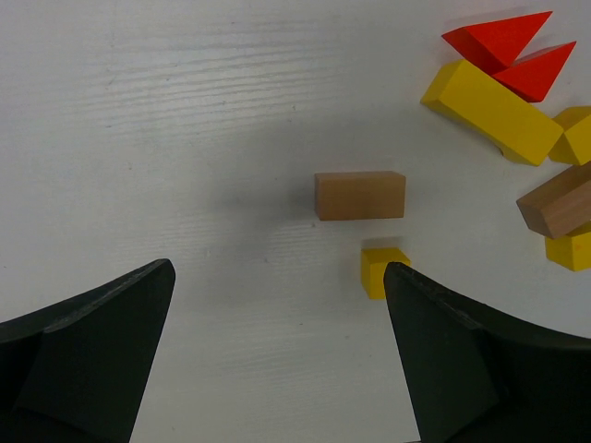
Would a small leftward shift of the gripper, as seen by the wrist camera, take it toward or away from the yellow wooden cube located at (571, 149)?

Away from

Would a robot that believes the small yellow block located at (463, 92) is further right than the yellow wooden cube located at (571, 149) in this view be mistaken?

Yes

